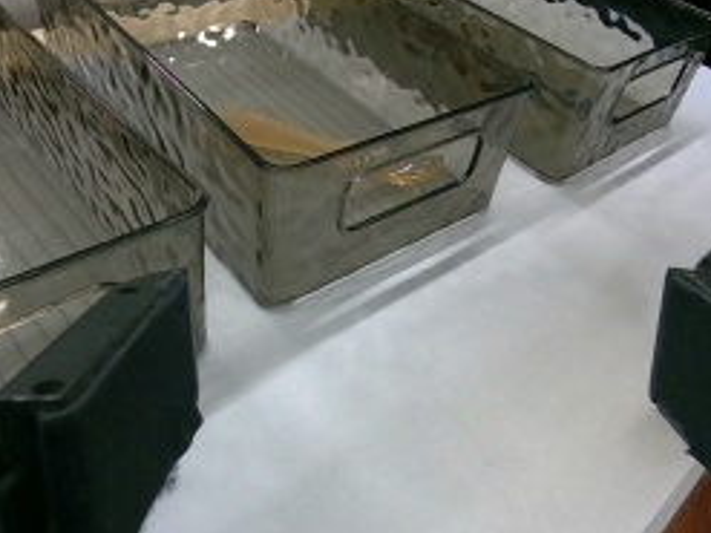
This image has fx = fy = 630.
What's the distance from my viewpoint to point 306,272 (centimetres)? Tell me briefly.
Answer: About 27.2 cm from the camera.
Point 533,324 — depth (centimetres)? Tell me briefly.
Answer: Point 533,324 sits about 28.9 cm away.
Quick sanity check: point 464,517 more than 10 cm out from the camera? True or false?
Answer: True.
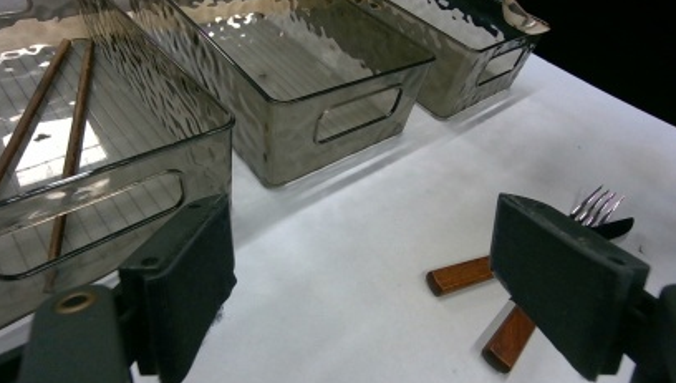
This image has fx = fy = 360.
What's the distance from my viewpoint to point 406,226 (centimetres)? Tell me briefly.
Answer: About 26.3 cm from the camera.
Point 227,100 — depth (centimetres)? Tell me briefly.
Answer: Point 227,100 sits about 25.2 cm away.
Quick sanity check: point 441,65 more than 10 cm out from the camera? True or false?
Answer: True.
